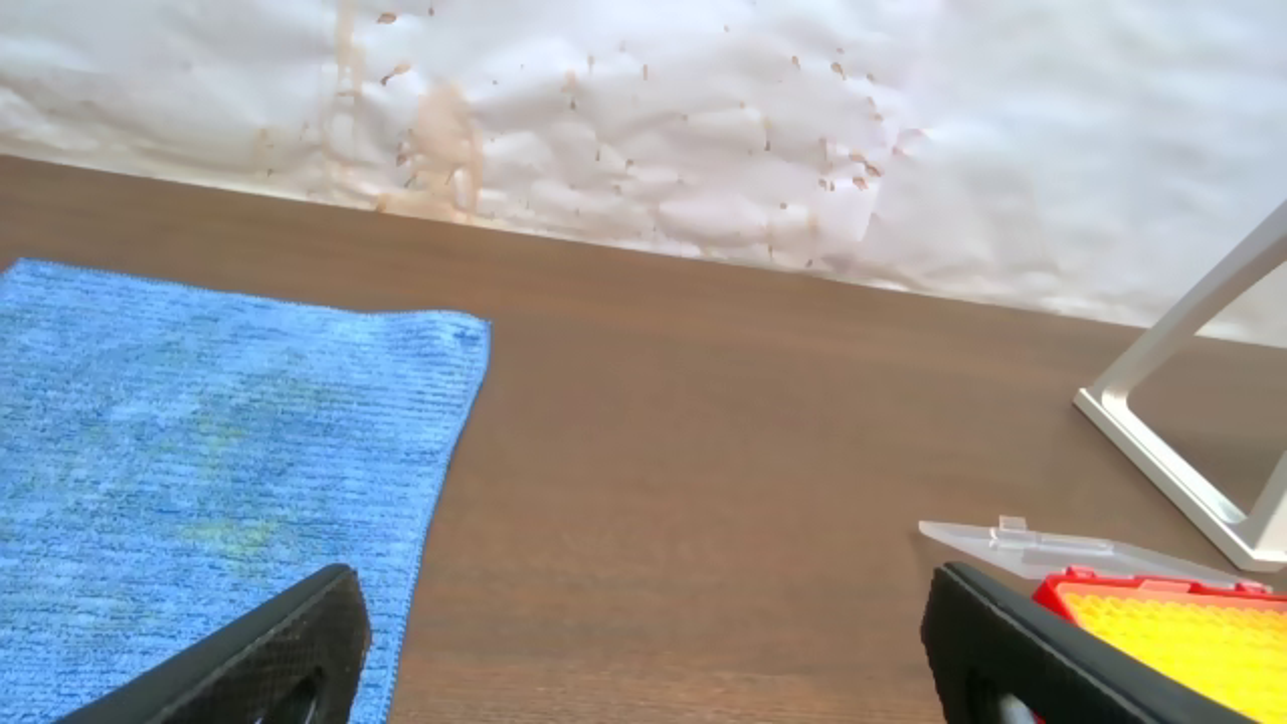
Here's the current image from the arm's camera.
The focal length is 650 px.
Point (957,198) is 9.5 centimetres above the table.
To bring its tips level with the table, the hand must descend 16.0 centimetres.
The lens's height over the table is 24.2 centimetres.
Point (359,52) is 12.8 centimetres above the table.
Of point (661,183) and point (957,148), point (957,148) is higher.
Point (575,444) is 0.0 centimetres above the table.
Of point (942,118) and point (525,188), point (525,188) is lower.
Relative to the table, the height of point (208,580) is 0.0 centimetres.
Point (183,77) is 8.6 centimetres above the table.
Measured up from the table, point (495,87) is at 11.9 centimetres.
